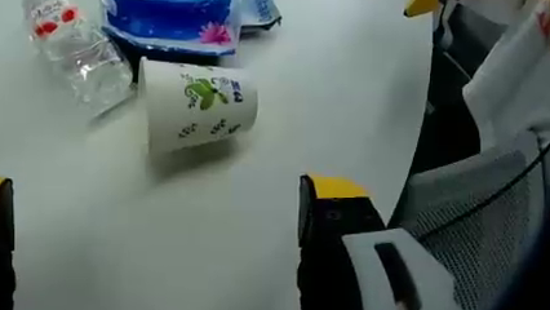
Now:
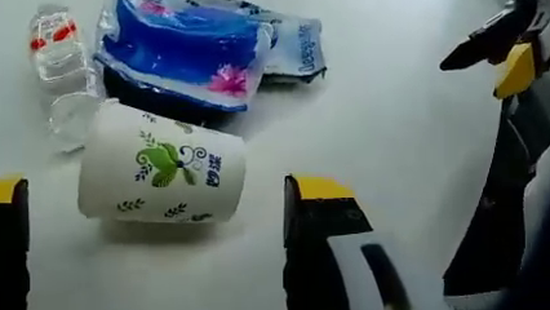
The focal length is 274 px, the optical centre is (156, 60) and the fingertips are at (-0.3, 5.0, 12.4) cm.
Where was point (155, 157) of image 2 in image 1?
[197, 89]
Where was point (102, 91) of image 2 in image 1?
[122, 56]
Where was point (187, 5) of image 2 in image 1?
out of view
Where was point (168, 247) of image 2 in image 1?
[207, 165]
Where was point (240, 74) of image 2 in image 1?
[220, 28]
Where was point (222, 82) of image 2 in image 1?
[209, 35]
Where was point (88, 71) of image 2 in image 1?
[107, 42]
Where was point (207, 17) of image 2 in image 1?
out of view
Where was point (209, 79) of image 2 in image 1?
[198, 35]
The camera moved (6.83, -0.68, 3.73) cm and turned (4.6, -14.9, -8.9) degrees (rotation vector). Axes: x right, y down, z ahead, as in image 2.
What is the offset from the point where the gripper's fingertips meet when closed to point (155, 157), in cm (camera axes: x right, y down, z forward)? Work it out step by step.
Same point in image 1: (197, 89)
Lens distortion: small
Corrected for the turn = (197, 89) rotated by (-4.6, 14.9, 8.9) degrees = (268, 127)
Disparity in x = 268 - 155 = 113 px
Pixels from centre = 268 - 156 = 112 px
Depth = (focal length * move right - pixels from centre * move ahead) / disparity = (274 * 6.83 - 112 * 3.73) / 113 = (1871.42 - 417.76) / 113 = 1453.66 / 113 = 12.9 cm
Right of the camera: about 0.0 cm
Down from the camera: about 4.7 cm
Offset = (right, down, depth) - fingertips = (0.0, 4.7, 12.9) - (-0.3, 5.0, 12.4) = (0.3, -0.3, 0.5) cm
Between the fingers? yes
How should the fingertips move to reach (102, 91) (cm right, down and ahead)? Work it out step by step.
Same point in image 1: (122, 56)
Lens distortion: small
Corrected for the turn = (122, 56) rotated by (-4.6, 14.9, 8.9) degrees = (193, 78)
Disparity in x = 193 - 102 = 91 px
Pixels from centre = 193 - 156 = 37 px
Depth = (focal length * move right - pixels from centre * move ahead) / disparity = (274 * 6.83 - 37 * 3.73) / 91 = (1871.42 - 138.01) / 91 = 1733.41 / 91 = 19.0 cm
Right of the camera = (x - centre x) * depth / focal length = (102 - 156) * 19.0 / 274 = -3.7 cm
Down from the camera = (y - centre y) * depth / focal length = (91 - 60) * 19.0 / 274 = 2.1 cm
Offset = (right, down, depth) - fingertips = (-3.7, 2.1, 19.0) - (-0.3, 5.0, 12.4) = (-3.4, -2.9, 6.6) cm
Between the fingers? no
